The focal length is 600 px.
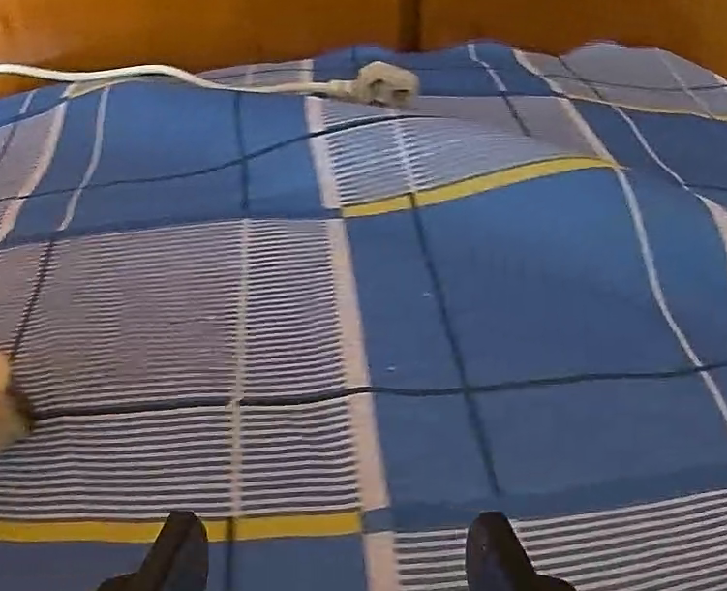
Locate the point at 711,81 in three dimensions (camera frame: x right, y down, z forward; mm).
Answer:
(297, -191, 426)

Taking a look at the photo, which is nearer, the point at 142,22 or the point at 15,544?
the point at 15,544

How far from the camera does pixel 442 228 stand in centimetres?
26.7

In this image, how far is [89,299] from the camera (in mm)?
234

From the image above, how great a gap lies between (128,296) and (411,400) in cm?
12.6

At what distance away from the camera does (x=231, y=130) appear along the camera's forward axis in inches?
12.21

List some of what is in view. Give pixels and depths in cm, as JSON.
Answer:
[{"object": "checked bench", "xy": [541, 319], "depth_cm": 22.6}]

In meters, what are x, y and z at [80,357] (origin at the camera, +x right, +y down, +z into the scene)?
(-0.108, 0.022, 0.209)

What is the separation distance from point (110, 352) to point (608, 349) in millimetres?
190

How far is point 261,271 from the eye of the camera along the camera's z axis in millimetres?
248

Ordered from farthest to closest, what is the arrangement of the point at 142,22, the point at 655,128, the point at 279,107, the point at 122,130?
the point at 142,22 → the point at 655,128 → the point at 122,130 → the point at 279,107

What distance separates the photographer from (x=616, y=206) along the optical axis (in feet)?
0.808

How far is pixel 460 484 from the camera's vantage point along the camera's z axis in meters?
0.170

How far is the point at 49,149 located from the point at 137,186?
0.316ft

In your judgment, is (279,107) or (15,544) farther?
(279,107)

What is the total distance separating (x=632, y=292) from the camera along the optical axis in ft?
0.780

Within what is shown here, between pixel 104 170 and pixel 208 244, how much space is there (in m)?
0.111

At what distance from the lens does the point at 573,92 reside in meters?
0.399
